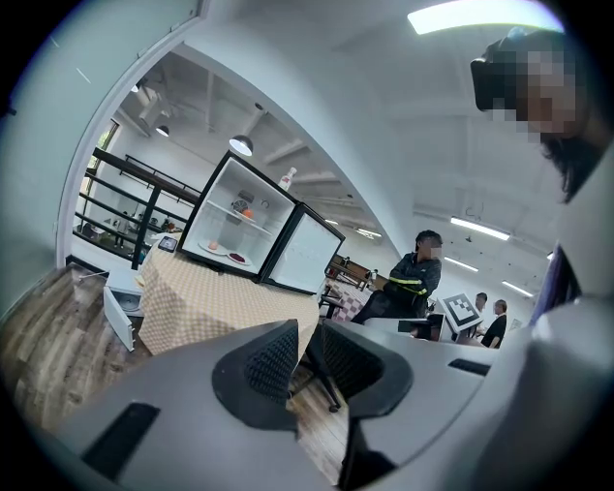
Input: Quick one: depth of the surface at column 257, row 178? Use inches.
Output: 24.1 in
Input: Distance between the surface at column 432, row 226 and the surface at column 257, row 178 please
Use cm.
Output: 508.6 cm
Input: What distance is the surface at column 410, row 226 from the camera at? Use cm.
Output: 380.9 cm
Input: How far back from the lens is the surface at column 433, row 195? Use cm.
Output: 275.5 cm
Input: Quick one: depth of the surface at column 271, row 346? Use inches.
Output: 3.0 in
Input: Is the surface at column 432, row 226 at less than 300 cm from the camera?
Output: No
